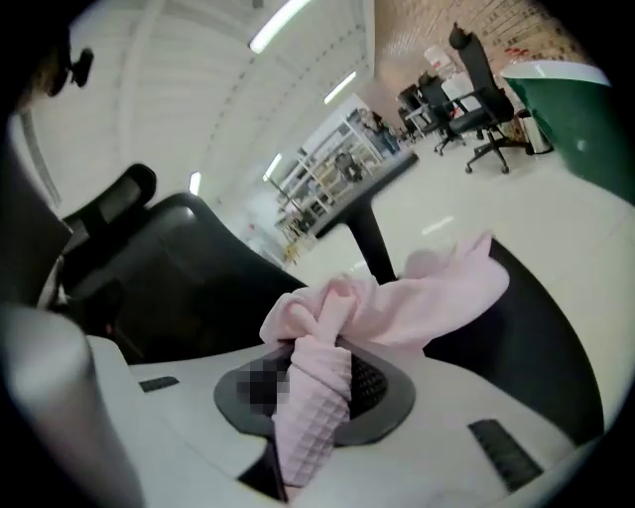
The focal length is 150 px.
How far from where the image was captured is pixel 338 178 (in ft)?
16.271

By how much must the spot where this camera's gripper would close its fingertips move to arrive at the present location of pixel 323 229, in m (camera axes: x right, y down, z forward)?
(0.016, -0.111, 0.211)

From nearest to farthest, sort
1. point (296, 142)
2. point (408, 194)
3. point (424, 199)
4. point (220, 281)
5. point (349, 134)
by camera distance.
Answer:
point (220, 281) → point (424, 199) → point (408, 194) → point (349, 134) → point (296, 142)

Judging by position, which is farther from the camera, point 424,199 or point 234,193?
point 234,193

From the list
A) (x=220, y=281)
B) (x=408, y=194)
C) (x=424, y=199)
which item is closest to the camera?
(x=220, y=281)

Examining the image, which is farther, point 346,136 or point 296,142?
point 296,142

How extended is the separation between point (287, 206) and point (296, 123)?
2885mm

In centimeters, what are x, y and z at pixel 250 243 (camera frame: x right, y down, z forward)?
(-186.5, -35.0, 379.0)

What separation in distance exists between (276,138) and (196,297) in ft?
17.983

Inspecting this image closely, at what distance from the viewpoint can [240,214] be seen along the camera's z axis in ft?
13.741

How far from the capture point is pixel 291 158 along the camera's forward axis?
16.213 feet

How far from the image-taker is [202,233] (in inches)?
11.62

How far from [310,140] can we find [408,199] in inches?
184.64

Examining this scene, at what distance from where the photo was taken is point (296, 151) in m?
4.774

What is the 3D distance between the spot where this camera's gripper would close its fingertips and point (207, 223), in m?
0.364

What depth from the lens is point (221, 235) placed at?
322 mm

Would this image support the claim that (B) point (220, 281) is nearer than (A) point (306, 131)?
Yes

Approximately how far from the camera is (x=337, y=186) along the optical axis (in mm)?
5136

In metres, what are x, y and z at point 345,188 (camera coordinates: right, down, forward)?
(0.943, -2.509, 5.128)

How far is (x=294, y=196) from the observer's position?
17.382 feet

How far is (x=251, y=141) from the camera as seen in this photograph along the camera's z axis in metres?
3.158

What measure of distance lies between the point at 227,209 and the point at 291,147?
320.8cm

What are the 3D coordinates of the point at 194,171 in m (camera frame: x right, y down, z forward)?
(-2.670, -1.829, 2.377)

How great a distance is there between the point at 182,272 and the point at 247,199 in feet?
16.459

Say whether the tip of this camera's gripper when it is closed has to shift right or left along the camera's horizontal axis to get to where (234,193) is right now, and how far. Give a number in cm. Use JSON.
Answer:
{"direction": "left", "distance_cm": 274.4}

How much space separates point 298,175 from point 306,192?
75.8 centimetres
